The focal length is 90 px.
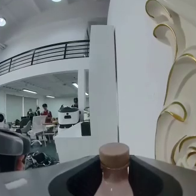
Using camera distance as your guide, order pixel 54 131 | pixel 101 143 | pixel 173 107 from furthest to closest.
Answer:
1. pixel 54 131
2. pixel 101 143
3. pixel 173 107

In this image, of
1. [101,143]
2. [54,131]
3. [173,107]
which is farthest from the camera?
[54,131]

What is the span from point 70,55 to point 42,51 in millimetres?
1293

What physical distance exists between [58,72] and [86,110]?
5.938 feet

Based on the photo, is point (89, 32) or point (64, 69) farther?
point (89, 32)

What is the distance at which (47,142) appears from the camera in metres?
2.417

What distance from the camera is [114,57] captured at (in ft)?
2.616

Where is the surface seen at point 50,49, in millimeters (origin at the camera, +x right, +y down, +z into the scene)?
(-1869, -1889, 3277)

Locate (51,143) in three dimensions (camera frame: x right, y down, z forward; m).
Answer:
(-1.402, 1.259, 2.340)

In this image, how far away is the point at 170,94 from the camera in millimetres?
87

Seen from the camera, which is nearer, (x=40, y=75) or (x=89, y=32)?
(x=40, y=75)

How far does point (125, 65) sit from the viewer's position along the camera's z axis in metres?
0.484

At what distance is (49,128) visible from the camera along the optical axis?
259.7cm

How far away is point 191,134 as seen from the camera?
0.178 ft

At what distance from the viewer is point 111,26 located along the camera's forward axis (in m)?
0.840

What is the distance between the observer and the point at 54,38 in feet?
11.444

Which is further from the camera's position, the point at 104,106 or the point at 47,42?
the point at 47,42

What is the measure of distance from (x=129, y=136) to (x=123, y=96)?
0.803ft

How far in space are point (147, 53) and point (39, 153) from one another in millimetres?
2084

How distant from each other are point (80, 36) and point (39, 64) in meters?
1.883

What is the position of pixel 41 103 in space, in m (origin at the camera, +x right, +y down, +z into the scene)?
(-4.457, 0.343, 6.803)

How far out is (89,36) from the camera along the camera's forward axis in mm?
3872

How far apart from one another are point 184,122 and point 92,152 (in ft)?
2.647
